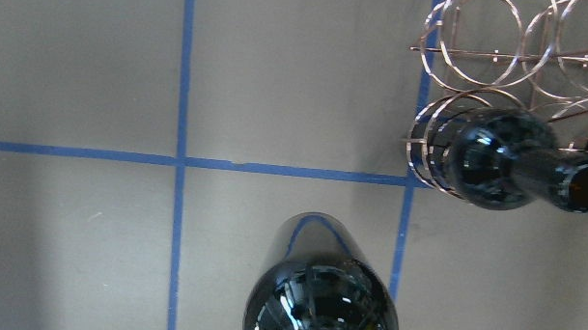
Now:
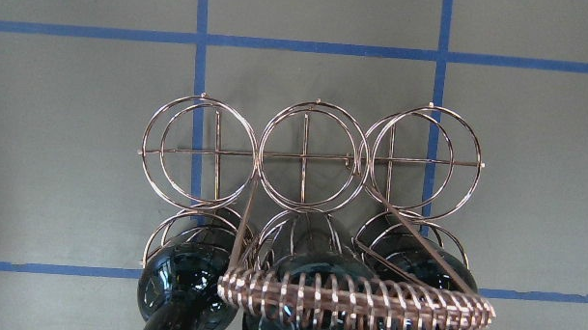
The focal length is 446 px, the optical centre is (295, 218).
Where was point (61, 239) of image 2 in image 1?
[282, 140]
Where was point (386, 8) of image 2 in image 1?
out of view
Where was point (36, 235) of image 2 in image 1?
[257, 135]
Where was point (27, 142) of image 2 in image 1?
[258, 38]
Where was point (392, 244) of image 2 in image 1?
out of view
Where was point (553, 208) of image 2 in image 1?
out of view
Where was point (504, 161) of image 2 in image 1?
out of view
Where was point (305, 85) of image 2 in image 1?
out of view
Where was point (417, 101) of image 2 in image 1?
out of view
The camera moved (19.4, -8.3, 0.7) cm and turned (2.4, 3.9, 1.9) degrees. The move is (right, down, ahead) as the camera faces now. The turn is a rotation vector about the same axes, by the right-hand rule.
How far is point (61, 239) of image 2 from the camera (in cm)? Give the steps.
Same point in image 1: (282, 140)
Lens distortion: small
With the camera's turn undone = (282, 140) rotated by (-2.4, -3.9, -1.9) degrees = (249, 160)
Shift in x = 249 - 61 = 188 px
Pixels from centre = 249 - 295 = -46 px
Depth = (focal length · move right - pixels from centre · move ahead) / shift = (446 · 19.4 - (-46) · 0.7) / 188 = (8652.4 - (-32.2)) / 188 = 8684.6 / 188 = 46.2 cm
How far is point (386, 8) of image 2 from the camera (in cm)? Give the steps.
Same point in image 1: out of view, so can't triangulate
Depth by eye ≈ 43.0 cm
